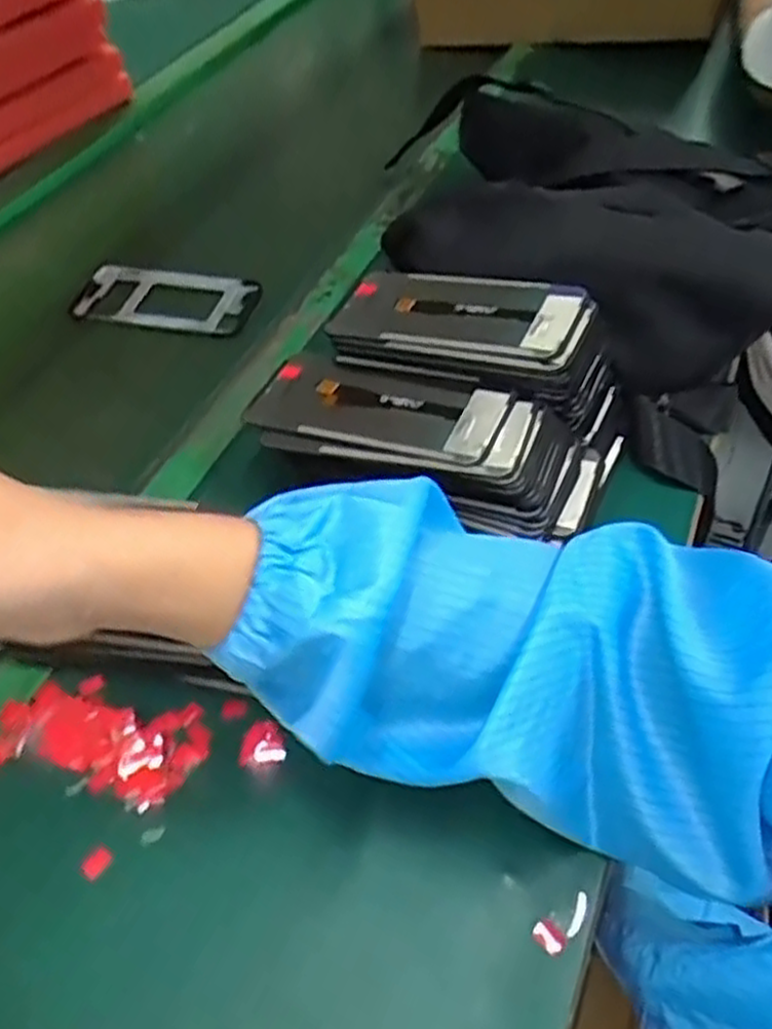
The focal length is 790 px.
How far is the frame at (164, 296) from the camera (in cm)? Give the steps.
Endpoints: (80, 292), (252, 311)
Physical span ~ 15.0 cm
Span in pixels = sqrt((252 - 80)**2 + (311 - 292)**2) = 173 px
Depth = focal length * physical span / span in pixels = 790 * 15.0 / 173 = 68.5 cm
